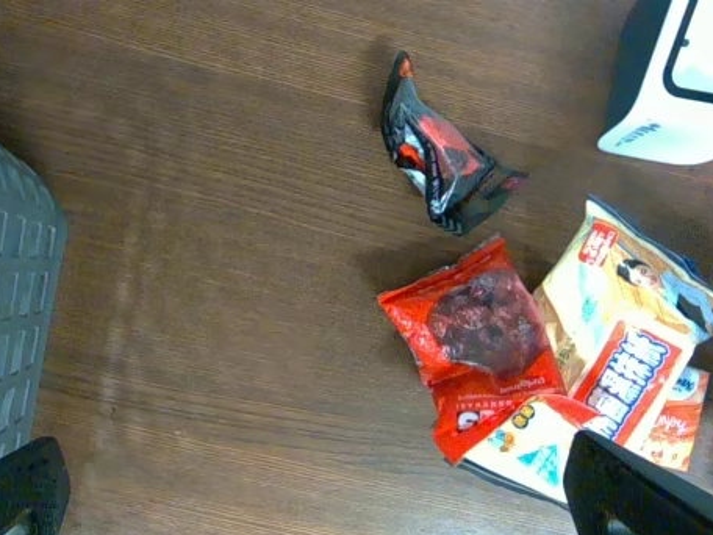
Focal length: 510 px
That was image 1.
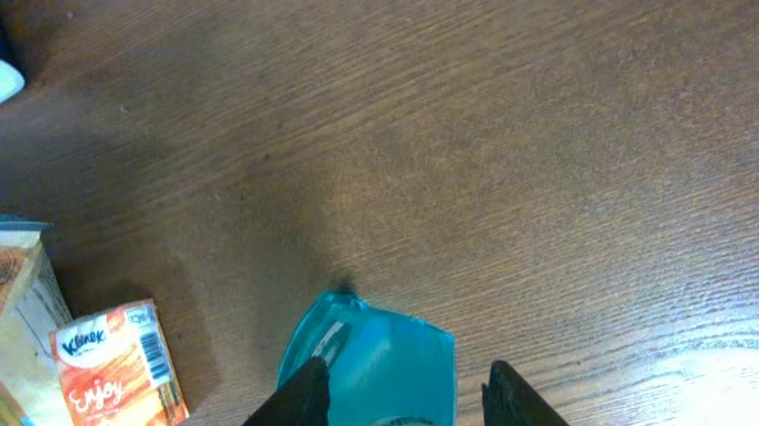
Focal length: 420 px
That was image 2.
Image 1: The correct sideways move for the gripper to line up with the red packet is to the right.
